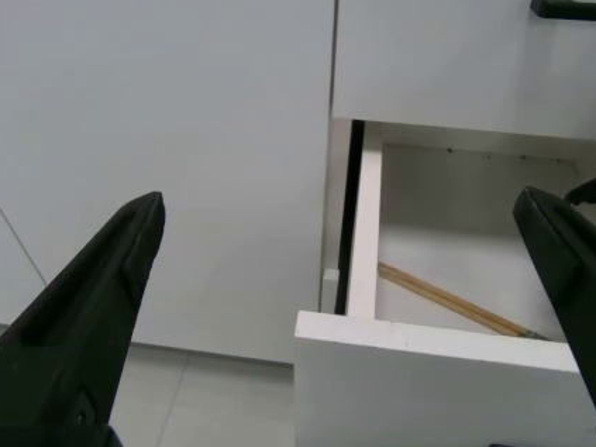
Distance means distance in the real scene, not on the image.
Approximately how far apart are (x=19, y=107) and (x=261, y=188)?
243 millimetres

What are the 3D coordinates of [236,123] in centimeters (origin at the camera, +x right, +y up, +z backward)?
(-5.6, 9.1, -42.7)

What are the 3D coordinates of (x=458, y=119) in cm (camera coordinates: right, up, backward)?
(13.8, 8.9, -39.5)

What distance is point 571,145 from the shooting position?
0.650 m

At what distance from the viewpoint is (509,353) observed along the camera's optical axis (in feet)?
0.824

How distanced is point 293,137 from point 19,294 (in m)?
0.495

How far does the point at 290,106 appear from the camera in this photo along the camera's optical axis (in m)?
0.408

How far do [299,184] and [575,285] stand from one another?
1.214ft

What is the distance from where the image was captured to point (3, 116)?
0.460 m

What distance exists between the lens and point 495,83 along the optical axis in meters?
0.370

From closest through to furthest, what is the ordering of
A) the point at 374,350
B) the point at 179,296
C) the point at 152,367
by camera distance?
the point at 374,350, the point at 179,296, the point at 152,367

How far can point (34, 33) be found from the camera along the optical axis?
1.303 feet

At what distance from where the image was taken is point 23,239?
0.581 metres

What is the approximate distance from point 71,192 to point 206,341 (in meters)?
0.284

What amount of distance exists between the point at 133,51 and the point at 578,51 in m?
0.353

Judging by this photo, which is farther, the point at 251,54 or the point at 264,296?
the point at 264,296

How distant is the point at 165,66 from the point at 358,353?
0.289m

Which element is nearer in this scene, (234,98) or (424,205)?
(234,98)

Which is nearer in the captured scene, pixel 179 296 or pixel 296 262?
pixel 296 262

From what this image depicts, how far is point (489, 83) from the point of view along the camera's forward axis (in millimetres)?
371

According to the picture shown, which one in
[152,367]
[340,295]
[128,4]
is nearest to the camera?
[128,4]

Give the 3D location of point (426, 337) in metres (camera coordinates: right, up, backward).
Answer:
(0.072, -0.065, -0.257)

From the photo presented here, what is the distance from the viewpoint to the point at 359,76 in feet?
1.254
